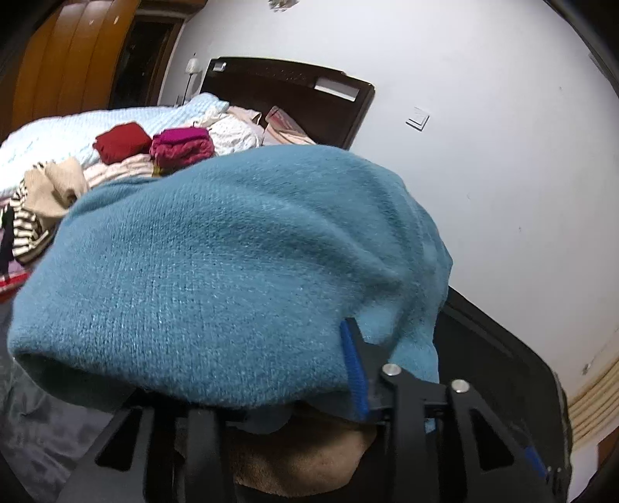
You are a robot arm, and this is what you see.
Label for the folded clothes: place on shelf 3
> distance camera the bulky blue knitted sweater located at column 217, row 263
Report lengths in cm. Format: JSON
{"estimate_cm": 8.4}
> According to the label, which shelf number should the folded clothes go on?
The folded clothes should go on shelf 3.
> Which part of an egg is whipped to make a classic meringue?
The egg white
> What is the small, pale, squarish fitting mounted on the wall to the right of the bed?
It looks like a light switch.
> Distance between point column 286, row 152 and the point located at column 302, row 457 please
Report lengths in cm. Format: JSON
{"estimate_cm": 19.2}
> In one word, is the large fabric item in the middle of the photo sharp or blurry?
Sharp
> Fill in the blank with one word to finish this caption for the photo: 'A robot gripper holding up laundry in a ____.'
Bedroom
